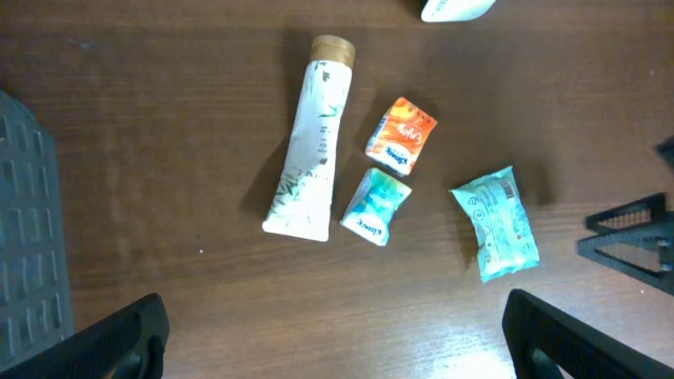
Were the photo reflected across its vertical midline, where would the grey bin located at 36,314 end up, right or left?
right
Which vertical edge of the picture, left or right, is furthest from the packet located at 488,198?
left
